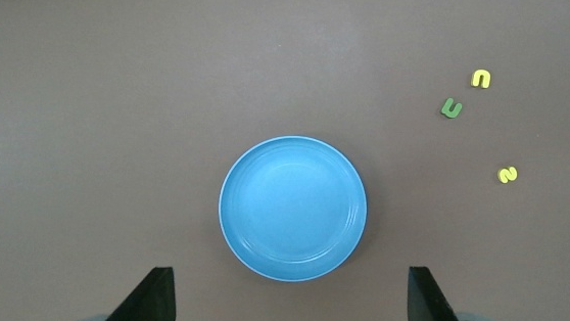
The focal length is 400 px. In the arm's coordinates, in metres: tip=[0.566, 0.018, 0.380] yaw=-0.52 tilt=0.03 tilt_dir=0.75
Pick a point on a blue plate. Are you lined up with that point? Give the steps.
Blue plate: pixel (292, 201)
Where the gripper would land: (308, 154)
Error right in the image ~ -0.024 m
Error up in the image ~ -0.067 m
Image right, in the arm's axes = (cos(yaw), sin(yaw)) = (cos(-0.52), sin(-0.52)) = (0.868, -0.497)
Image up, in the arm's axes = (-sin(yaw), cos(yaw)) = (0.497, 0.868)
Move = error right * image right + error up * image up = -0.024 * (0.868, -0.497) + (-0.067) * (0.497, 0.868) = (-0.054, -0.046) m
Target = tip + move = (0.566, 0.018) + (-0.054, -0.046) = (0.512, -0.028) m
Length of the move = sqrt((-0.054)**2 + (-0.046)**2) = 0.071 m
Lined up (within 0.02 m)? 0.071 >= 0.02, so no
